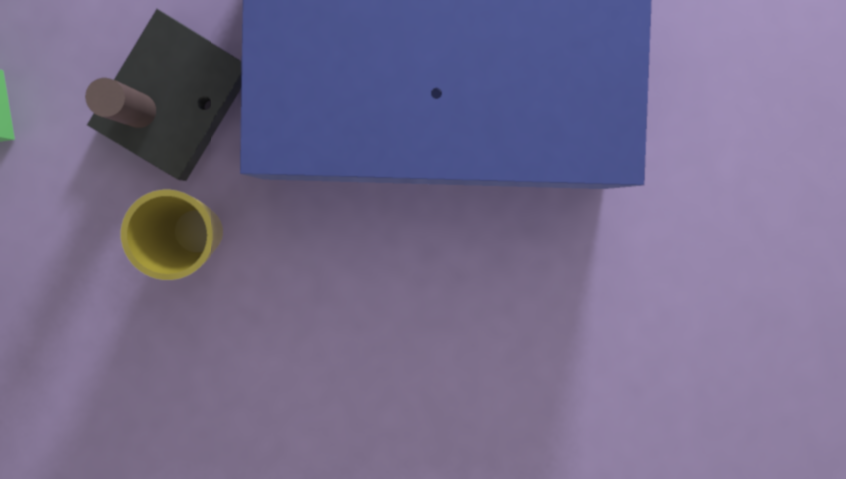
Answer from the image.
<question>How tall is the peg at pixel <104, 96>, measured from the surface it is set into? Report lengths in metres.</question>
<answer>0.050</answer>
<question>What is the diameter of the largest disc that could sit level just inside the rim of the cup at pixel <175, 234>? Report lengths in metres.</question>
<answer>0.041</answer>
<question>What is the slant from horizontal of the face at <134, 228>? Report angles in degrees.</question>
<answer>84</answer>
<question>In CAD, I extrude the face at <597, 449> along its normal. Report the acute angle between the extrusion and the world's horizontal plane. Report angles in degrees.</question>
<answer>90</answer>
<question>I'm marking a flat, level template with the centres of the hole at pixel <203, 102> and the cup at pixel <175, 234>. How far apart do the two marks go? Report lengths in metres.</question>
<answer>0.075</answer>
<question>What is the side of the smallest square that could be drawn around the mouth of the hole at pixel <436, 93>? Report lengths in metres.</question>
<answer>0.006</answer>
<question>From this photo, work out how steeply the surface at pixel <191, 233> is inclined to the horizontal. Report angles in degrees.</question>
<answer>0</answer>
